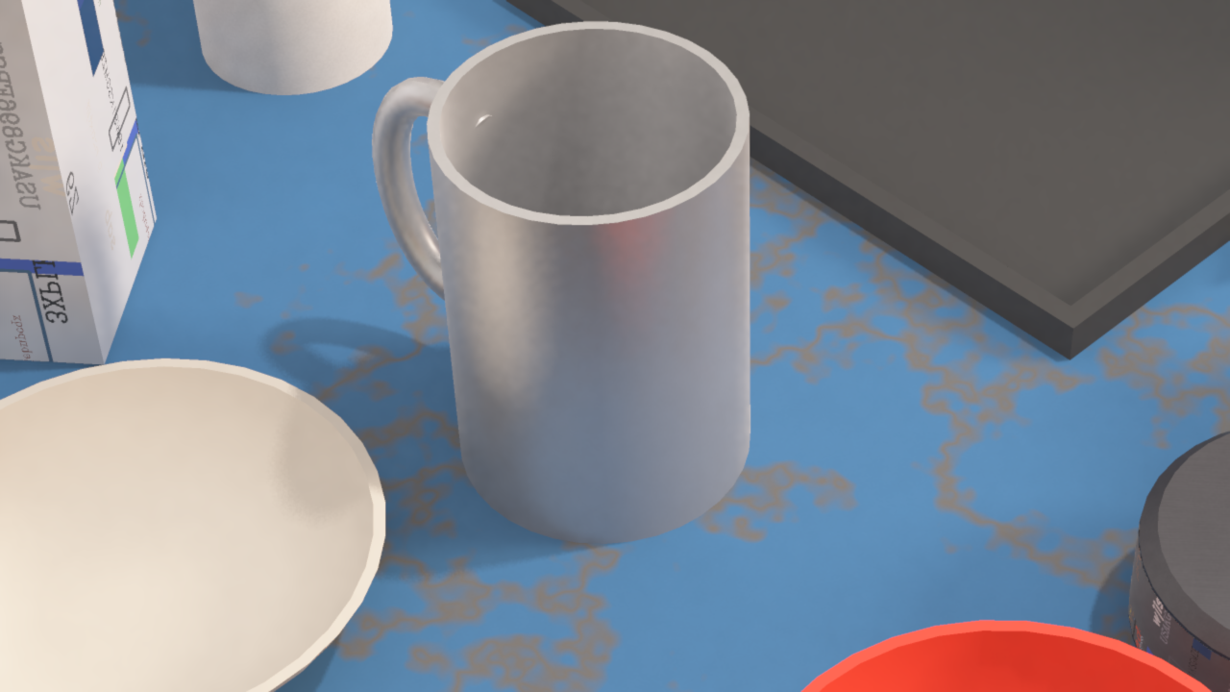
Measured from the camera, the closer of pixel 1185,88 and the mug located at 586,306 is the mug located at 586,306.
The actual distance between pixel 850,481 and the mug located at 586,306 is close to 4.2 in.
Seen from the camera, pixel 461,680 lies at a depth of 26.5 in.
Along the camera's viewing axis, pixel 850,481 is 28.2 in out.
